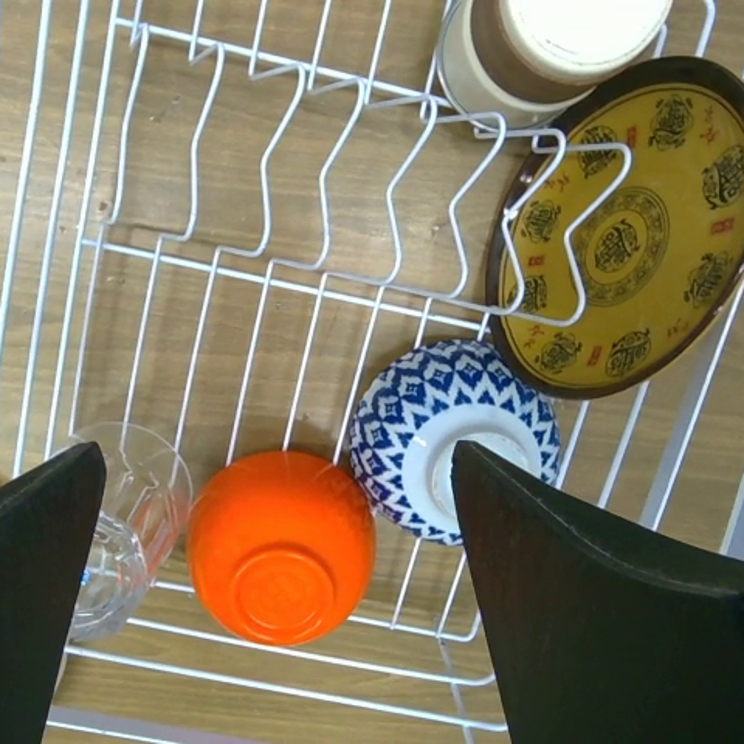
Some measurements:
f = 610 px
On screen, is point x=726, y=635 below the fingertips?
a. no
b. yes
b
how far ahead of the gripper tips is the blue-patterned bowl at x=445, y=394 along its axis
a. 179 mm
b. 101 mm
b
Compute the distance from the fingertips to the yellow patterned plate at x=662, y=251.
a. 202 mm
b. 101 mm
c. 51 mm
a
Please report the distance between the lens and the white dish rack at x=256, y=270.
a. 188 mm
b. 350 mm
b
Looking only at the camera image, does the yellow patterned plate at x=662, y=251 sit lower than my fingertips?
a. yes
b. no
b
